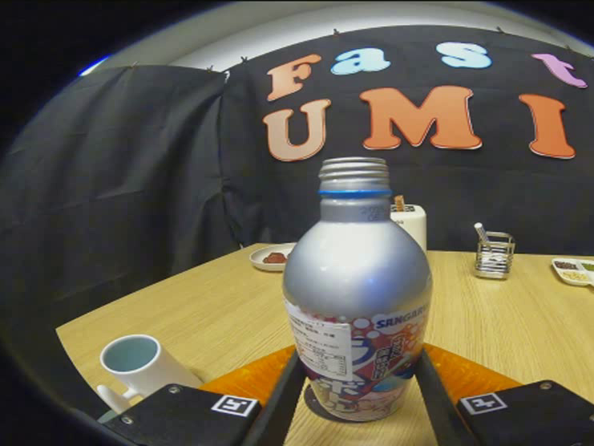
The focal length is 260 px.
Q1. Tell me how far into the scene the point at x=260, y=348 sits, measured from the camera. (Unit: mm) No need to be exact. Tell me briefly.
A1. Around 318 millimeters.

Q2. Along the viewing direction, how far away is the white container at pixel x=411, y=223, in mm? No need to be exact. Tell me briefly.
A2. Maybe 490 millimeters.

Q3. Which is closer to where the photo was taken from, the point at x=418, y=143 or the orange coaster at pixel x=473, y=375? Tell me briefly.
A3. The orange coaster at pixel x=473, y=375.

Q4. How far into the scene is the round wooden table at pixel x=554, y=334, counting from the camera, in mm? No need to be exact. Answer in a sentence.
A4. It's about 178 millimeters away.

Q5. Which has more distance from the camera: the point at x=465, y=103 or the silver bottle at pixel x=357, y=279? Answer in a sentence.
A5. The point at x=465, y=103 is the farther one.

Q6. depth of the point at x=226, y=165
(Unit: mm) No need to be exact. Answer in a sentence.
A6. The point at x=226, y=165 sits about 1156 millimeters away.

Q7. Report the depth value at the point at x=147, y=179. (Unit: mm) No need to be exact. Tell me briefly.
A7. Roughly 977 millimeters.

